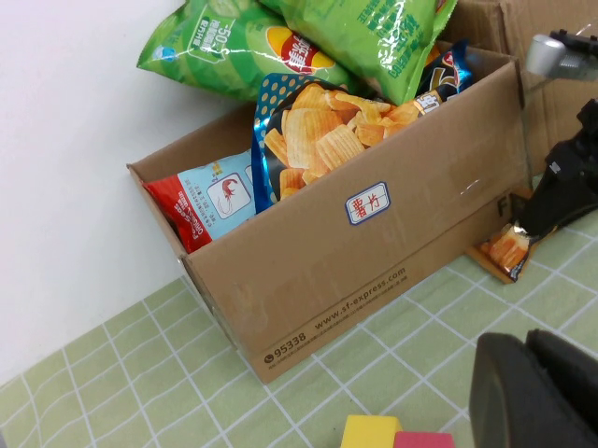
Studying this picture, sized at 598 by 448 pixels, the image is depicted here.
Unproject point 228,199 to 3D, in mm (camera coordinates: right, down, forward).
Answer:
(-57, -28, 477)

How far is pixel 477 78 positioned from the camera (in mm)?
496

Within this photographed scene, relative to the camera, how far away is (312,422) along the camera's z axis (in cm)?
44.1

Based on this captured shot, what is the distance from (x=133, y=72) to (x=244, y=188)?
167 millimetres

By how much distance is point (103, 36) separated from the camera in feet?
1.67

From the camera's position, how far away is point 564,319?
43.9 cm

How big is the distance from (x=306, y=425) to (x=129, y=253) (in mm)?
286

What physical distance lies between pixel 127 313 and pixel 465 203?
15.12 inches

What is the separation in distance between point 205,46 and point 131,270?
0.27m

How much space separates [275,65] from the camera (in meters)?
0.48

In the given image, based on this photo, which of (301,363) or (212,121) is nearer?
(301,363)

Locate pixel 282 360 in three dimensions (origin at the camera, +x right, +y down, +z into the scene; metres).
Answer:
(-0.011, 0.110, 0.479)

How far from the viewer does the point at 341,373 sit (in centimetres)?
46.8

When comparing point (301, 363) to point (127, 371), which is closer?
point (301, 363)

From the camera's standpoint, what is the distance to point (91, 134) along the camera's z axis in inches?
21.33

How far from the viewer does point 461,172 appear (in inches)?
18.83

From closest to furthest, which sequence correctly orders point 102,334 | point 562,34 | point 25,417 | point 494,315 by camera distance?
point 562,34, point 494,315, point 25,417, point 102,334

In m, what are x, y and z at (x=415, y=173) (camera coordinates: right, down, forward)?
(0.096, -0.047, 0.454)

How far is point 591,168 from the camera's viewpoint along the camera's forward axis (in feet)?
1.29

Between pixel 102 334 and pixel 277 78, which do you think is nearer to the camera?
pixel 277 78

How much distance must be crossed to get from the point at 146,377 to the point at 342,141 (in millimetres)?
298

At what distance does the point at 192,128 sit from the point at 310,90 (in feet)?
0.59

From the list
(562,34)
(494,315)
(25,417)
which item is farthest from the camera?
(25,417)
